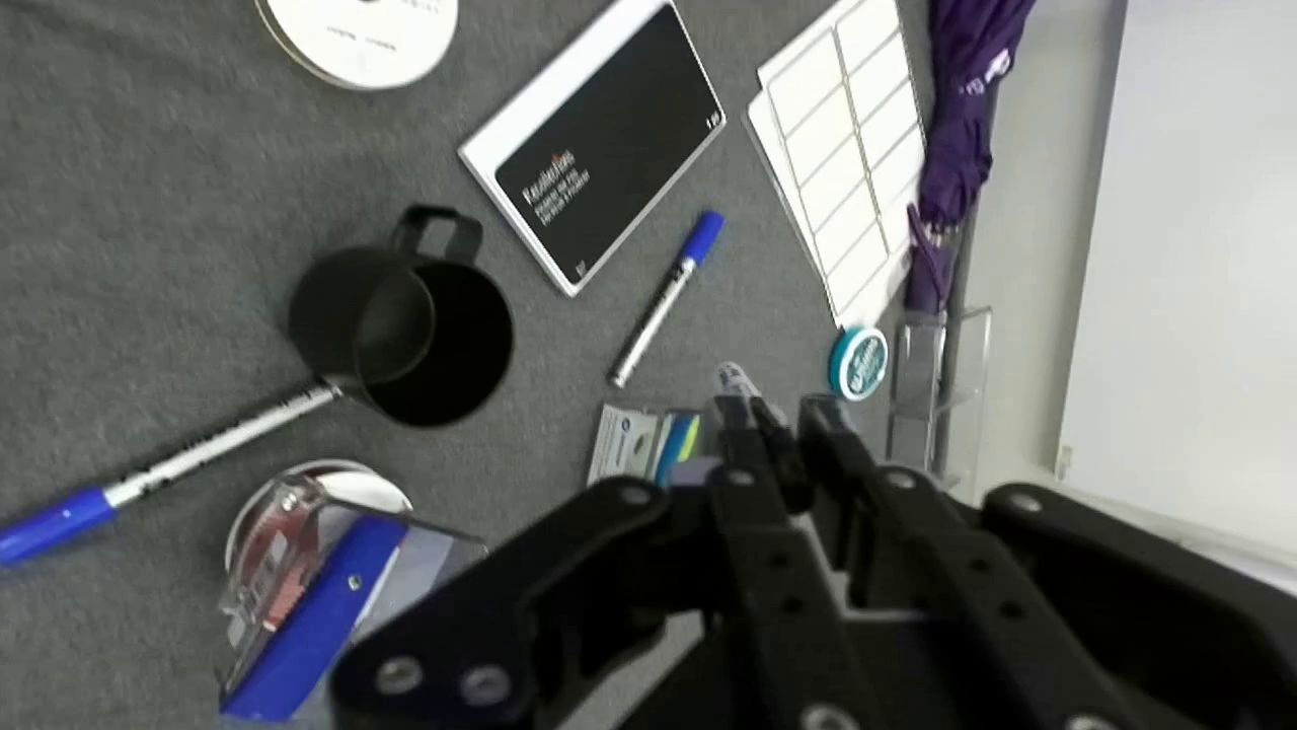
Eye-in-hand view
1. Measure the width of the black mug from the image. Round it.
9 cm
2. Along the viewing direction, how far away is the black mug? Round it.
41 cm
